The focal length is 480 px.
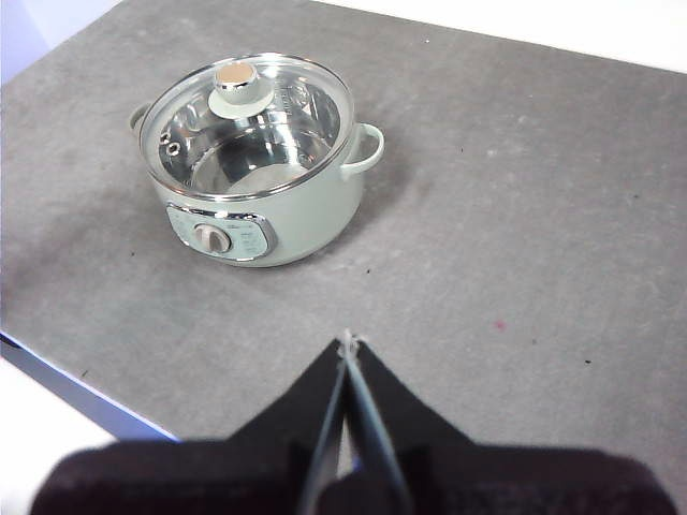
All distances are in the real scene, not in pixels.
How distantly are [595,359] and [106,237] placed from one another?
23.07 inches

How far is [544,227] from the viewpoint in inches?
22.73

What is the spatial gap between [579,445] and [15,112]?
3.029 feet

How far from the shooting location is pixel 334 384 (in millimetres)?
101

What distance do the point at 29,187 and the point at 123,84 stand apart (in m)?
0.238

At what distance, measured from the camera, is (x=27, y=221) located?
2.127 feet

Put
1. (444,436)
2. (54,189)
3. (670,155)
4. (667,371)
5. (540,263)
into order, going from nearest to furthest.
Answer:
1. (444,436)
2. (667,371)
3. (540,263)
4. (670,155)
5. (54,189)

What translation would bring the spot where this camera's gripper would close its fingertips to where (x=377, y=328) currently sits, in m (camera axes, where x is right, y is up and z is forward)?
(0.027, -0.053, 0.387)

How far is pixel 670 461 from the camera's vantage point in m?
0.425

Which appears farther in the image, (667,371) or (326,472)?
(667,371)

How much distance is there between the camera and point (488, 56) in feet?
2.559

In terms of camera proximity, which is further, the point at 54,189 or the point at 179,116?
the point at 54,189

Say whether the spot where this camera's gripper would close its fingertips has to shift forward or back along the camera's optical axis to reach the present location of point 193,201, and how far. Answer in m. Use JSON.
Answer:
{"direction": "forward", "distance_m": 0.344}

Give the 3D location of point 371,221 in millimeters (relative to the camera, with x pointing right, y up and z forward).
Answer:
(25, 43, 606)

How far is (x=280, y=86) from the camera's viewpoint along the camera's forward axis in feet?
1.862

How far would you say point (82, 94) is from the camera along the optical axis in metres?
0.800

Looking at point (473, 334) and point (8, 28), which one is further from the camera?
point (8, 28)

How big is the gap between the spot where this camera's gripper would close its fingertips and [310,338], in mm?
395

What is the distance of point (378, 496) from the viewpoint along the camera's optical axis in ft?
0.275

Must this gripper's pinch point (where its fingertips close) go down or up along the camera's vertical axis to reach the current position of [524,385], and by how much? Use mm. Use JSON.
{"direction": "down", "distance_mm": 100}

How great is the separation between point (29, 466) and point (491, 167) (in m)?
0.613

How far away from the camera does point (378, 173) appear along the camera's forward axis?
65.3cm

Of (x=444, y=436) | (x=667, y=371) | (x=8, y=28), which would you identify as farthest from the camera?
(x=8, y=28)

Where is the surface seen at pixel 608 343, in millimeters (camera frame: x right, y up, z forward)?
(258, -89, 490)

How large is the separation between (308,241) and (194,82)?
0.229 m

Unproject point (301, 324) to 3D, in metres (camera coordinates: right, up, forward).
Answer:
(-0.056, -0.076, 0.532)

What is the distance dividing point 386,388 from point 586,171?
615 millimetres
